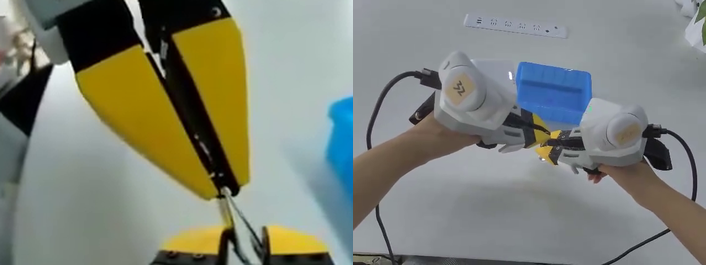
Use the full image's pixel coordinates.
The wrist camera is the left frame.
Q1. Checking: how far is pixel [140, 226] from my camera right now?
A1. 7.6 inches.

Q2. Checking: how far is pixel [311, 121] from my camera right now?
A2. 9.0 inches.

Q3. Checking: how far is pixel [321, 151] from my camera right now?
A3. 8.0 inches.

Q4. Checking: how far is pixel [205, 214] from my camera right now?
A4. 7.4 inches.

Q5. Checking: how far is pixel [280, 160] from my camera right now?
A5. 8.2 inches.

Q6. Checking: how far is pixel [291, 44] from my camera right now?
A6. 13.3 inches.

